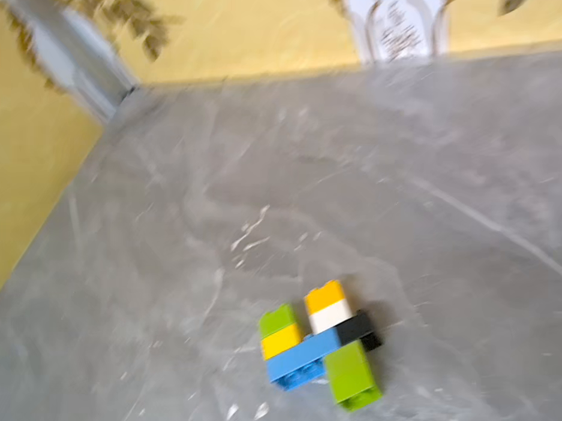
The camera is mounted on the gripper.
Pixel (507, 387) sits twenty-seven centimetres from the camera.
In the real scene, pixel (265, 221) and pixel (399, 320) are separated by twenty centimetres, point to point.
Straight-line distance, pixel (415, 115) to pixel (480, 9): fifteen centimetres.
